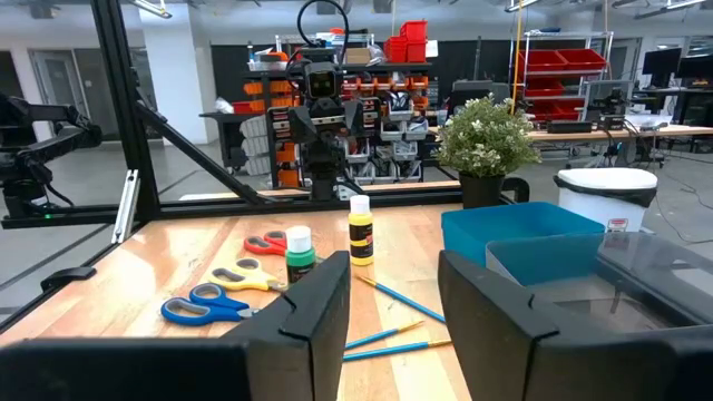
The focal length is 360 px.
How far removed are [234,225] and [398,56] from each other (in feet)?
6.05

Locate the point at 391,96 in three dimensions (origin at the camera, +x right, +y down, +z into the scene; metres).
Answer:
(0.207, -0.677, 2.275)

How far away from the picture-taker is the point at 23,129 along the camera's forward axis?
2.192 feet

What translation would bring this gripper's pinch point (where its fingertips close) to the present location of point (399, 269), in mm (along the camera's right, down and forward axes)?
(47, 74, 404)

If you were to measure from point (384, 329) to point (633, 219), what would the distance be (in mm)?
2024

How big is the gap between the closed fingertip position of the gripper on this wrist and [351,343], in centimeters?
28.4

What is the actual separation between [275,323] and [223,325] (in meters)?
0.38

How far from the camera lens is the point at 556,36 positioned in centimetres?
431.3

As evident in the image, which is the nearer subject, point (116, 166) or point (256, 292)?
point (256, 292)

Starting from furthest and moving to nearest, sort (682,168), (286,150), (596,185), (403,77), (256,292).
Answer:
(682,168)
(286,150)
(403,77)
(596,185)
(256,292)

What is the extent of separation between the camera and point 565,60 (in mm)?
4011

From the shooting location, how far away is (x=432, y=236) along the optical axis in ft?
2.02

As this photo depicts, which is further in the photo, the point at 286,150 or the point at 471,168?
the point at 286,150

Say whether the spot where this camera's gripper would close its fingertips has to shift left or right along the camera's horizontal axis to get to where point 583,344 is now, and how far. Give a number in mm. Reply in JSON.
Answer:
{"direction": "right", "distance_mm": 20}

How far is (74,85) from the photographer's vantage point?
455.3cm

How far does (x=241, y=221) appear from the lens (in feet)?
2.36

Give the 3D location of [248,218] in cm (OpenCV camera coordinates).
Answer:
(-22.2, 3.0, 73.2)

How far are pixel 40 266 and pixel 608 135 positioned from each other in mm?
3770

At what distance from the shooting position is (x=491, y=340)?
0.237 feet

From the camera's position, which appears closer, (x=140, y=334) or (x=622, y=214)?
(x=140, y=334)

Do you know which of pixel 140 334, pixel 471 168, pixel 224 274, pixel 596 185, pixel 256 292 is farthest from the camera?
pixel 596 185

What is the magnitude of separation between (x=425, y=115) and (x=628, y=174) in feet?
3.89

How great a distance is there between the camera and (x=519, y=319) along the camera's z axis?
6.4 centimetres

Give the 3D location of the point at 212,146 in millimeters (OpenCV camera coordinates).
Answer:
(-1865, -731, 4588)

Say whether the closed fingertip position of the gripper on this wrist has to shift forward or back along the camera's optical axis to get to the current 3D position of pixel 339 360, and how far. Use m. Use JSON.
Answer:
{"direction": "back", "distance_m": 0.024}

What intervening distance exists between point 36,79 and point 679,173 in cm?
767.0

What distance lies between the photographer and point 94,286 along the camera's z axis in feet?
1.60
